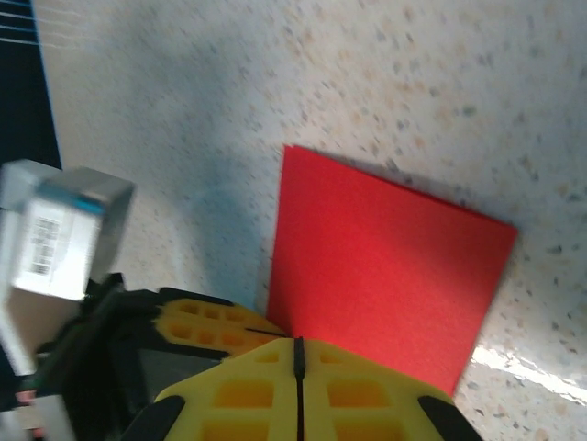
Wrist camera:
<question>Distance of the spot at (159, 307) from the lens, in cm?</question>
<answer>16.8</answer>
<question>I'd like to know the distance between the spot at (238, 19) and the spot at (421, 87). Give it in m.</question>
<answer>0.101</answer>
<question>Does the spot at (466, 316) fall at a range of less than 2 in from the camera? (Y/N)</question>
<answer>N</answer>
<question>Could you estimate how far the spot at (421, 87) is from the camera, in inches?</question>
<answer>4.1</answer>
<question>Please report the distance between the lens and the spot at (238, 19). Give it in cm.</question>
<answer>16.4</answer>
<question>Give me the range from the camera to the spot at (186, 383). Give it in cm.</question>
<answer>6.7</answer>
